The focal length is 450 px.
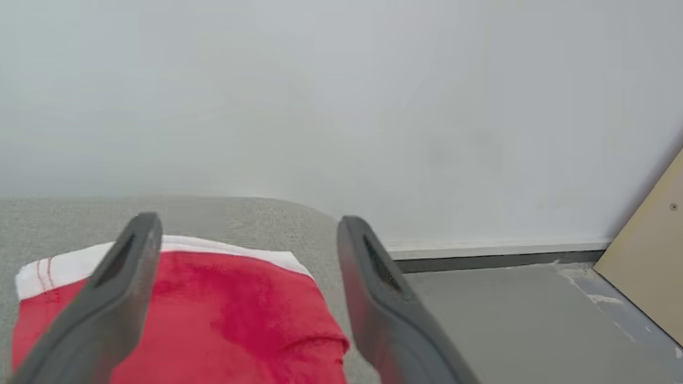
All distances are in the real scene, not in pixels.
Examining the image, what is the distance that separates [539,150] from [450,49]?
12.29 inches

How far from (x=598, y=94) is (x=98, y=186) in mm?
808

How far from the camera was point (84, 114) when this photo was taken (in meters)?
0.49

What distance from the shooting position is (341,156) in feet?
2.27

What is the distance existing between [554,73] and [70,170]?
0.73 meters

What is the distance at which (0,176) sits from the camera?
0.49 meters

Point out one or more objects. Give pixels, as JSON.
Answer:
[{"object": "folded garment", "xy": [237, 367]}]

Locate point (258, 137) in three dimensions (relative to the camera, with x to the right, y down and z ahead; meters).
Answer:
(-0.114, -0.074, 0.610)

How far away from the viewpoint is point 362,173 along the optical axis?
2.403 feet

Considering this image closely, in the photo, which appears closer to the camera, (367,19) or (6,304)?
(6,304)

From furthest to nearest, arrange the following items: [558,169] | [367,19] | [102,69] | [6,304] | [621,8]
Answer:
[558,169] → [621,8] → [367,19] → [102,69] → [6,304]

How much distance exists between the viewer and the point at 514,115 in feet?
2.56

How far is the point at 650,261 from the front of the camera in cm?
102.6

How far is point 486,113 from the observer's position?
755 millimetres

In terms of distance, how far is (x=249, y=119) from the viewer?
0.59 meters

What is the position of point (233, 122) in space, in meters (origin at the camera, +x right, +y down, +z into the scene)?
(-0.143, -0.092, 0.578)

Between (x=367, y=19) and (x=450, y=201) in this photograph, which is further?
(x=450, y=201)

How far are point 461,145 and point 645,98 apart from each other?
0.36m
